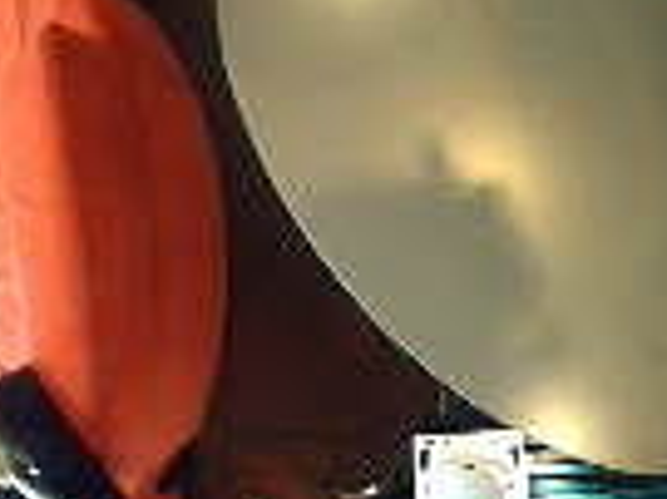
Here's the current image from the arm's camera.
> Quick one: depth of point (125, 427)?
25.7 in
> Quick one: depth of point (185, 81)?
40.1 in
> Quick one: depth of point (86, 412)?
22.2 in
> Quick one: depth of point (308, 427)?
43.7 in
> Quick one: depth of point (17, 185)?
22.5 in
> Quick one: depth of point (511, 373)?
11.8 in
